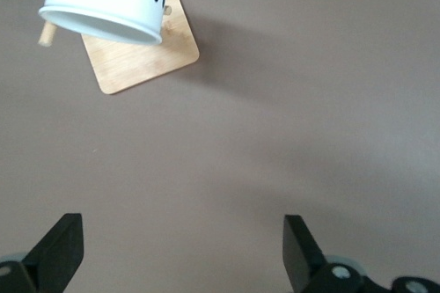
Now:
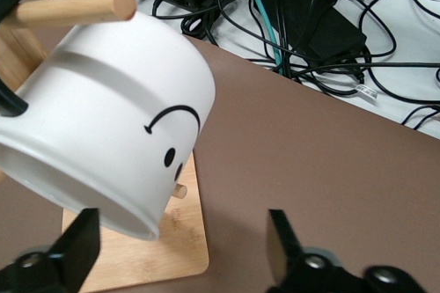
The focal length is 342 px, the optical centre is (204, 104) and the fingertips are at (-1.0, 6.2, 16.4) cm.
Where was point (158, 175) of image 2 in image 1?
[153, 8]
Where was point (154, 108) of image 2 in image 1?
out of view
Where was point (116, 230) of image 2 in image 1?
[134, 43]
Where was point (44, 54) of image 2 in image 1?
out of view
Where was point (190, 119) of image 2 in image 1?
out of view
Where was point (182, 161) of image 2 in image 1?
out of view
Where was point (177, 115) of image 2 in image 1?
out of view
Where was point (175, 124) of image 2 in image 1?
out of view
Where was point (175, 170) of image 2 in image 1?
[161, 2]
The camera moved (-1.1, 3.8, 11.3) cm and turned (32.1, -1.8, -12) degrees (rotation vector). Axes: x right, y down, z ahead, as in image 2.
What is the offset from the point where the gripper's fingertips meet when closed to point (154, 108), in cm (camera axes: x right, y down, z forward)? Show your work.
Same point in image 1: out of view, so can't triangulate
Estimated depth ≈ 14.5 cm
Right of the camera = (x − centre x) × depth / focal length = (154 − 204) × 14.5 / 342 = -2.1 cm
Down from the camera = (y − centre y) × depth / focal length = (108 − 104) × 14.5 / 342 = 0.2 cm
From the fingertips = (right, down, depth) − fingertips = (-2.1, 0.2, 14.5) − (-1.0, 6.2, 16.4) = (-1.1, -6.0, -1.9) cm
Between the fingers? no
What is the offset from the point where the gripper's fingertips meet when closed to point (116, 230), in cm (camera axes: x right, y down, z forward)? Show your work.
Same point in image 1: (134, 43)
Lens distortion: small
Without the rotation = (134, 43) rotated by (-32.1, 1.8, 12) degrees = (136, 227)
Shift in x = 136 − 116 = 20 px
Pixels from centre = 136 − 204 = -68 px
Depth = (focal length × move right − pixels from centre × move ahead) / shift = (342 × (-1.1) − (-68) × 11.3) / 20 = (-376.2 − (-768.4)) / 20 = 392.2 / 20 = 19.6 cm
Right of the camera = (x − centre x) × depth / focal length = (116 − 204) × 19.6 / 342 = -5.0 cm
Down from the camera = (y − centre y) × depth / focal length = (230 − 104) × 19.6 / 342 = 7.2 cm
From the fingertips = (right, down, depth) − fingertips = (-5.0, 7.2, 19.6) − (-1.0, 6.2, 16.4) = (-4.0, 1.0, 3.2) cm
Between the fingers? no
